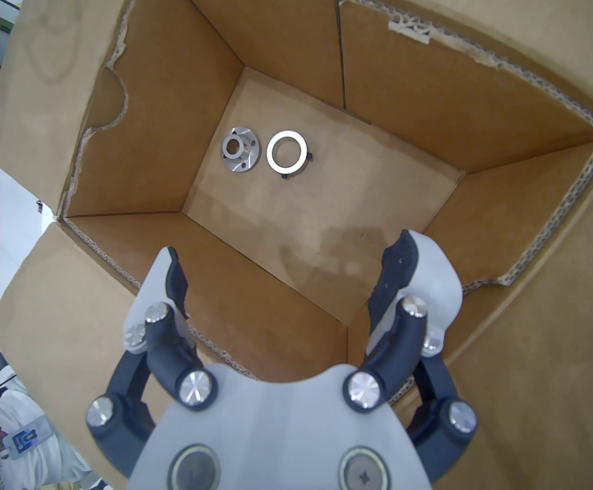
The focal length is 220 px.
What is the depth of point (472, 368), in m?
0.11
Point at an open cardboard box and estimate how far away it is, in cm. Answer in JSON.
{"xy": [394, 84], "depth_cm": 15.6}
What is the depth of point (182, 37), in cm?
19.4
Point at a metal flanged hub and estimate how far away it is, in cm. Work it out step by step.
Location: (239, 149)
Edge pixels: (240, 126), (240, 172)
Span in pixels = 172 - 126 = 46 px
Actual span ≈ 5.7 cm
Distance from the camera = focal length · actual span / span in pixels = 220 · 5.7 / 46 = 27.3 cm
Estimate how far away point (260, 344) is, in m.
0.19
